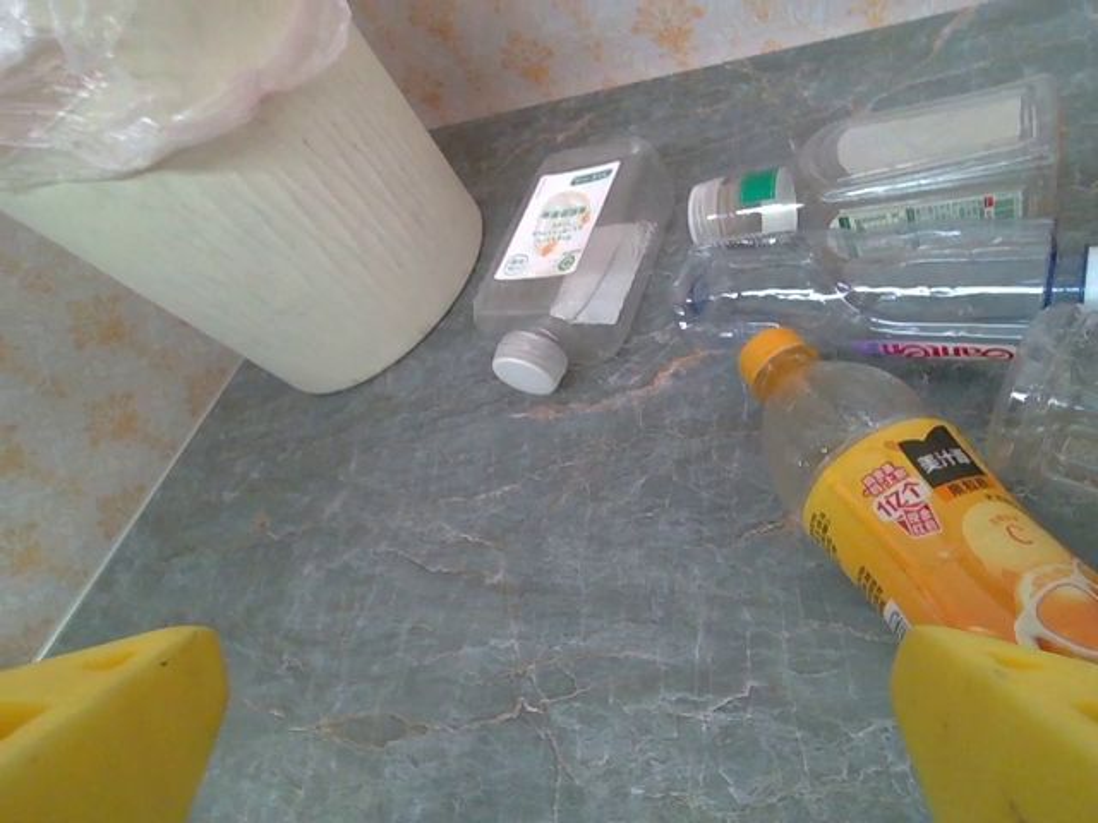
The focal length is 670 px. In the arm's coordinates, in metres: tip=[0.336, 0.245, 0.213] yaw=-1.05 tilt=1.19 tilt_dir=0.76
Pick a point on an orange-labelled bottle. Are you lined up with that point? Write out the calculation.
Orange-labelled bottle: at (918, 489)
Where the gripper would land if it went straight down: (845, 820)
Error right in the picture ≈ 0.056 m
Error up in the picture ≈ 0.080 m
Picture right, in the arm's axes = (cos(yaw), sin(yaw)) = (cos(-1.05), sin(-1.05)) = (0.498, -0.867)
Picture up, in the arm's axes = (-sin(yaw), cos(yaw)) = (0.867, 0.498)
Move = error right × picture right + error up × picture up = 0.056 × (0.498, -0.867) + 0.080 × (0.867, 0.498) = (0.097, -0.009) m
New position = tip + move = (0.336, 0.245) + (0.097, -0.009) = (0.433, 0.236) m
Distance to move = √(0.097² + (-0.009)²) = 0.097 m
Lined up (within 0.02 m)? 0.097 ≥ 0.02, so no
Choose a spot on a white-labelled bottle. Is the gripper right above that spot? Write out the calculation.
White-labelled bottle: at (575, 249)
Where the gripper would land if it went straight down: (845, 820)
Error right in the picture ≈ -0.065 m
Error up in the picture ≈ 0.275 m
Picture right, in the arm's axes = (cos(yaw), sin(yaw)) = (cos(-1.05), sin(-1.05)) = (0.498, -0.867)
Picture up, in the arm's axes = (-sin(yaw), cos(yaw)) = (0.867, 0.498)
Move = error right × picture right + error up × picture up = -0.065 × (0.498, -0.867) + 0.275 × (0.867, 0.498) = (0.206, 0.193) m
New position = tip + move = (0.336, 0.245) + (0.206, 0.193) = (0.542, 0.438) m
Distance to move = √(0.206² + 0.193²) = 0.282 m
Lined up (within 0.02 m)? 0.282 ≥ 0.02, so no
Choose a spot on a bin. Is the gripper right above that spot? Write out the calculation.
Bin: at (258, 206)
Where the gripper would land if it went straight down: (845, 820)
Error right in the picture ≈ -0.218 m
Error up in the picture ≈ 0.301 m
Picture right, in the arm's axes = (cos(yaw), sin(yaw)) = (cos(-1.05), sin(-1.05)) = (0.498, -0.867)
Picture up, in the arm's axes = (-sin(yaw), cos(yaw)) = (0.867, 0.498)
Move = error right × picture right + error up × picture up = -0.218 × (0.498, -0.867) + 0.301 × (0.867, 0.498) = (0.152, 0.339) m
New position = tip + move = (0.336, 0.245) + (0.152, 0.339) = (0.488, 0.584) m
Distance to move = √(0.152² + 0.339²) = 0.372 m
Lined up (within 0.02 m)? 0.372 ≥ 0.02, so no
